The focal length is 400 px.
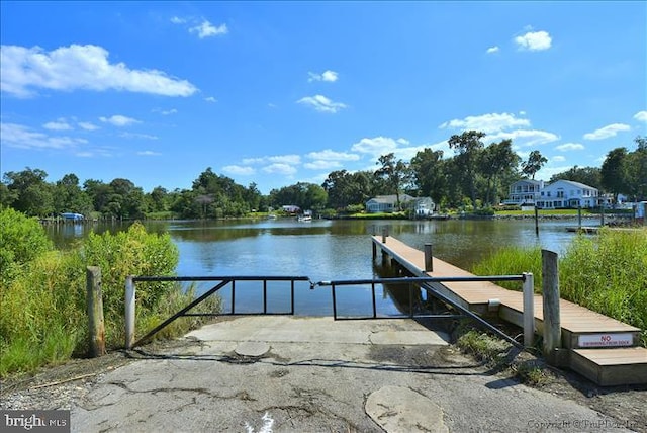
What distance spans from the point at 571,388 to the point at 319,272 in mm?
14486

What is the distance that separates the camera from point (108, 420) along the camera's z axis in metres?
3.57

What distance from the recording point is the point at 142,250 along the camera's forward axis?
7312mm

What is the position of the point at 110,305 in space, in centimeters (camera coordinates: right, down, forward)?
(-334, 139, 630)

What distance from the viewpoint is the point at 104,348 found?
17.6 ft

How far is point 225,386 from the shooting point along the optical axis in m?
4.23

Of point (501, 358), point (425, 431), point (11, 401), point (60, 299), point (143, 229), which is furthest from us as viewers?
point (143, 229)

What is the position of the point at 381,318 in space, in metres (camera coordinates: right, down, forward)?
(0.97, 1.69, 6.66)

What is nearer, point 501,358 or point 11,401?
point 11,401

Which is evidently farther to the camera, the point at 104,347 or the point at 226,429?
the point at 104,347

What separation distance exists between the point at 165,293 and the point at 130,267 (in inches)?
52.6

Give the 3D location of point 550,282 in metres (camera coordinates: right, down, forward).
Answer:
(2.60, 0.76, 4.60)

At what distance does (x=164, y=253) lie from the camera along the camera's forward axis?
314 inches

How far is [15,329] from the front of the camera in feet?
18.3

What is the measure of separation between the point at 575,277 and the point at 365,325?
12.5 ft

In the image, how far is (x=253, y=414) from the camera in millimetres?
3623

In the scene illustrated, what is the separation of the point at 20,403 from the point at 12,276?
4.57m

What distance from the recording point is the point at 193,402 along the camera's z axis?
3887mm

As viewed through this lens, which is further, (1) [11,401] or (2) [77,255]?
(2) [77,255]

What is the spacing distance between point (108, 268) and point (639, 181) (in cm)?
8278

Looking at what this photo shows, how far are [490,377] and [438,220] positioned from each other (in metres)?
72.3

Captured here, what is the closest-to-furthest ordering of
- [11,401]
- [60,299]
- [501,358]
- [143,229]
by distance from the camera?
[11,401] < [501,358] < [60,299] < [143,229]

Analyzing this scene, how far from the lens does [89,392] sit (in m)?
4.16
